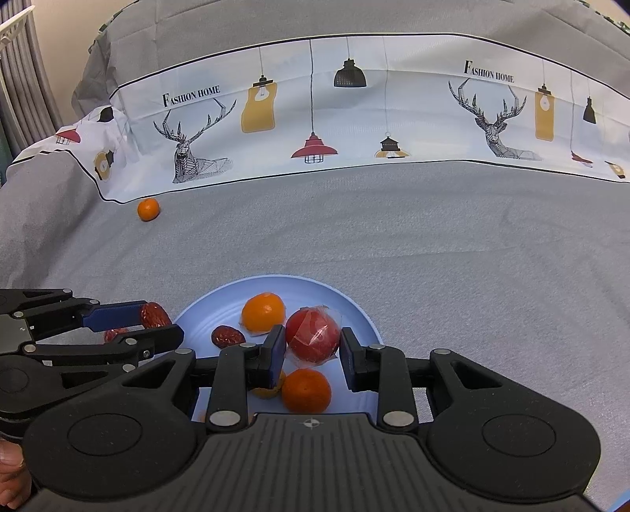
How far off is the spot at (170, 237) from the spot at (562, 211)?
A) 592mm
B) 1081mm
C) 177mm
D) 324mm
A
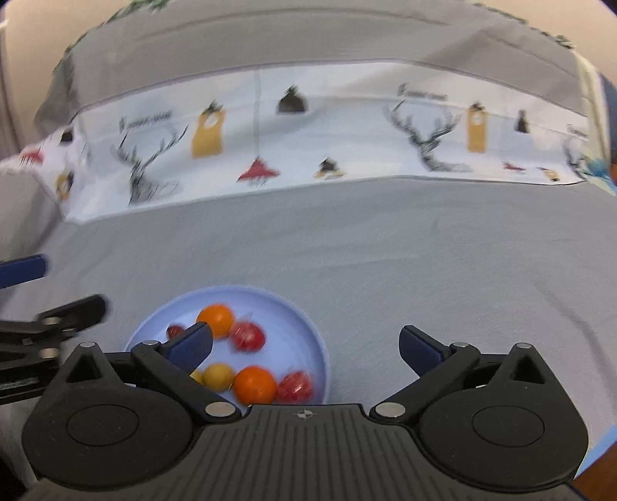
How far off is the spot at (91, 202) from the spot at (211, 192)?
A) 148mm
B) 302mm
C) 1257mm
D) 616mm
B
